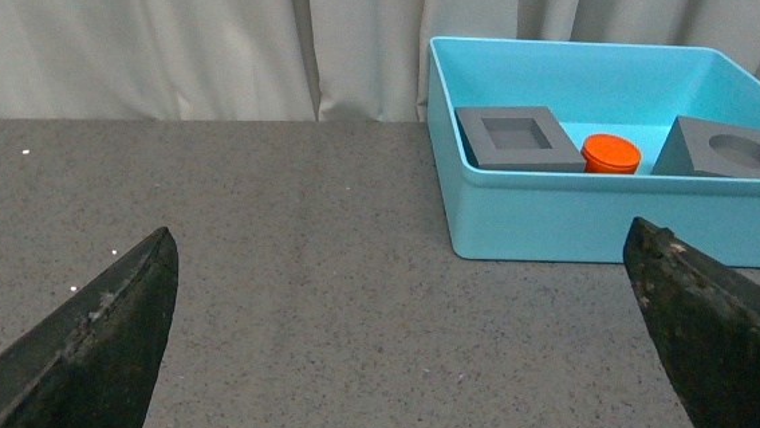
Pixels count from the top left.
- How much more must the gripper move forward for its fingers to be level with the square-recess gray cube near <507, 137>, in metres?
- 0.33 m.
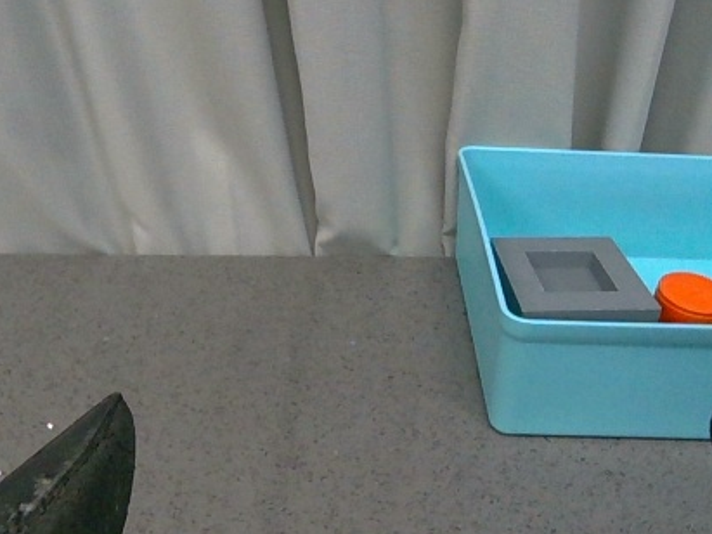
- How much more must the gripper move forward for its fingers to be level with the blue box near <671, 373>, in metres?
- 0.25 m.
